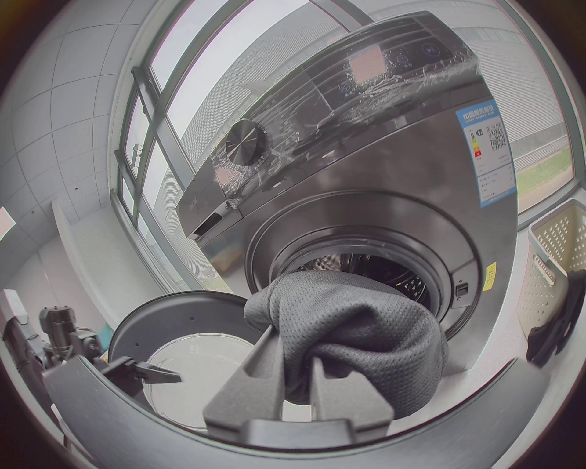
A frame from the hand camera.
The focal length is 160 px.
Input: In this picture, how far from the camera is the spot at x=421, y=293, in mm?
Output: Maybe 276 mm.
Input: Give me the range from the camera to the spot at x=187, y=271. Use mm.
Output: It's roughly 2058 mm from the lens.
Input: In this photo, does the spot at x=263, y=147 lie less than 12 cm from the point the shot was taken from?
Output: No.
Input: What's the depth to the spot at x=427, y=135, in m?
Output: Approximately 0.11 m.
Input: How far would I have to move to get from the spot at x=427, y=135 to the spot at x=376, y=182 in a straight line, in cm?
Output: Roughly 7 cm.
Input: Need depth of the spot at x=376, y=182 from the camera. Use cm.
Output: About 16 cm.
